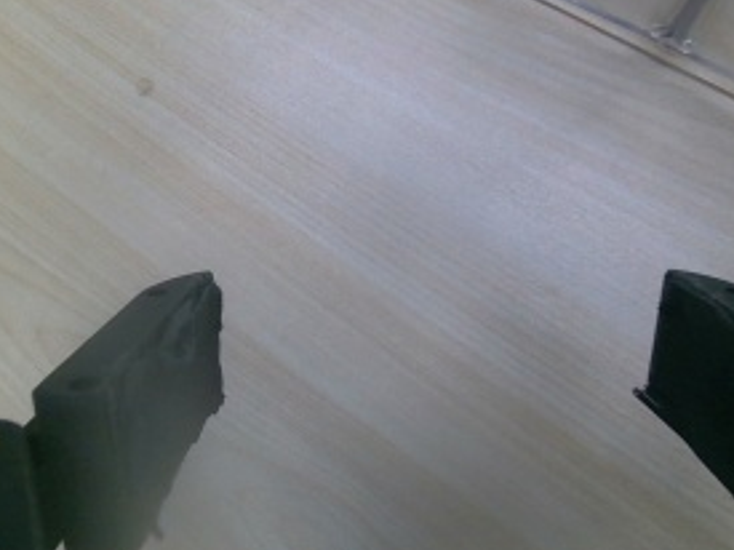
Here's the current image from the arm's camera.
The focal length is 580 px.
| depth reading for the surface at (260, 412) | 162 millimeters |
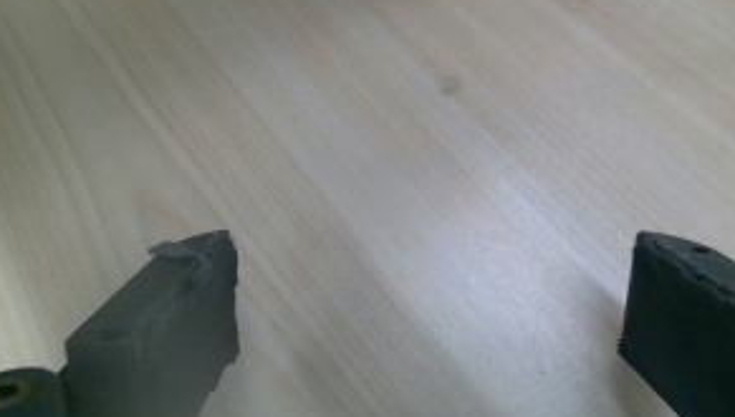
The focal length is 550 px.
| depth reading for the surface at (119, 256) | 134 millimeters |
